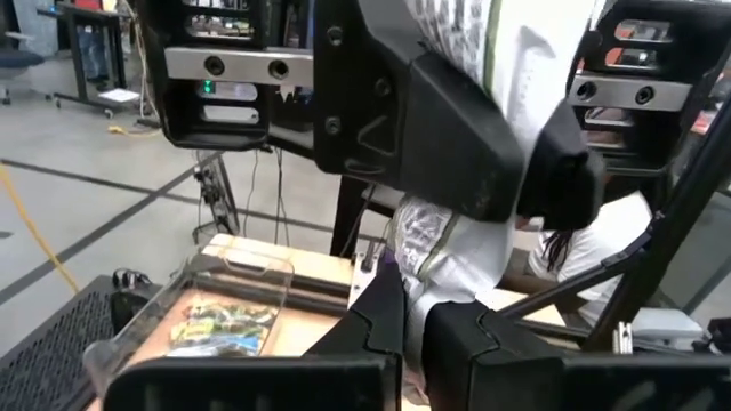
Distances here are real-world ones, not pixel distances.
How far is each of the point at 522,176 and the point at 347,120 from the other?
61 millimetres

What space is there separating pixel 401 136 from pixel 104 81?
485.3 centimetres

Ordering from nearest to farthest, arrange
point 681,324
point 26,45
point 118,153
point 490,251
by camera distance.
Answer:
point 490,251
point 681,324
point 118,153
point 26,45

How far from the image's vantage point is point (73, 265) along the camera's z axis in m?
1.81

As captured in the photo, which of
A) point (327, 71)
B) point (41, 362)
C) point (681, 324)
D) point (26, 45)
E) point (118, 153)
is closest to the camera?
point (327, 71)

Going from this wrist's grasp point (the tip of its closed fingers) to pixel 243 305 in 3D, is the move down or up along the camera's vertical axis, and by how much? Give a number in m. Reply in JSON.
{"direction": "down", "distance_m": 0.138}

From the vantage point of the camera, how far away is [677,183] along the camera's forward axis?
0.52m

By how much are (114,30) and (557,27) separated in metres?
4.58

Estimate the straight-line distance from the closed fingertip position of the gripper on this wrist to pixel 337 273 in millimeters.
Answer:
636

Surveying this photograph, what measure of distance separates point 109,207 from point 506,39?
2.77m

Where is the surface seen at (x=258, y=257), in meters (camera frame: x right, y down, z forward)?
(-0.213, 0.094, 0.718)

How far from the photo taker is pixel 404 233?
0.09 m

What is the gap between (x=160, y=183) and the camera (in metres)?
2.67

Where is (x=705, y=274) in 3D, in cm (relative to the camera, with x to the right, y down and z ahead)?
(108.0, 21.0, 117.3)

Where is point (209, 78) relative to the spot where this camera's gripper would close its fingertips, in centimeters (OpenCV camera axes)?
(-6.0, -6.0, 0.7)

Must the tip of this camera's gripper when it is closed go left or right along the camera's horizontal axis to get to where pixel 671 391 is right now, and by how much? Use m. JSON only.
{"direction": "right", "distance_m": 0.019}

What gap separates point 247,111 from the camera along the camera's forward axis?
0.443 feet

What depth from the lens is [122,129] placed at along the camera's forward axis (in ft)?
11.10

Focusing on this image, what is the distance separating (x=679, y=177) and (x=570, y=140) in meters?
0.60

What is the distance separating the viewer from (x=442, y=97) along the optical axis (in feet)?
0.25

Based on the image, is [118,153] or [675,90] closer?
[675,90]

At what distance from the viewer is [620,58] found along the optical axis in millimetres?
127

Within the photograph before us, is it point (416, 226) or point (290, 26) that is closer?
point (416, 226)

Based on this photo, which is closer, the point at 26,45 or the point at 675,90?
the point at 675,90

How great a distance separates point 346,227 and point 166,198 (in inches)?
78.42

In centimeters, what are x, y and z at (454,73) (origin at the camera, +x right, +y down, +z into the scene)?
(1.9, -3.0, 8.1)

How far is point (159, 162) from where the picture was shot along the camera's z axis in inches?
116.94
